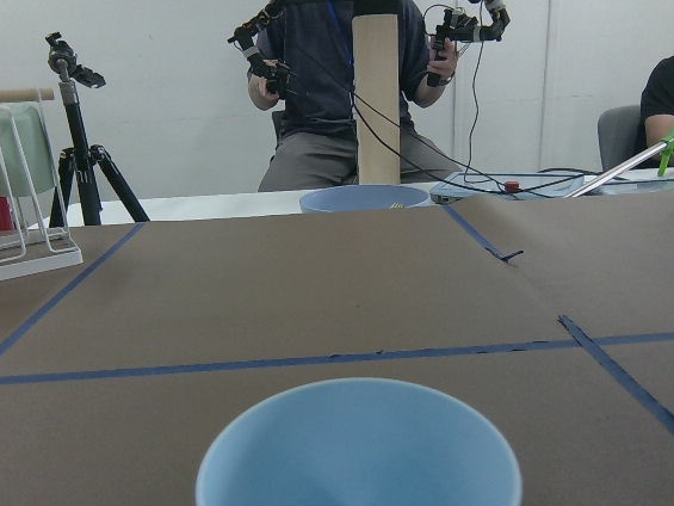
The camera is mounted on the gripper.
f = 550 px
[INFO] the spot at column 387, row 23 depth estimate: 122.6 centimeters
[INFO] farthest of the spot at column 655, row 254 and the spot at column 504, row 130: the spot at column 504, row 130
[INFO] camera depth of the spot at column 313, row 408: 16.9 centimeters
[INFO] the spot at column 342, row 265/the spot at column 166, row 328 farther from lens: the spot at column 342, row 265
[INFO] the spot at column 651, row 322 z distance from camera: 38.8 centimeters
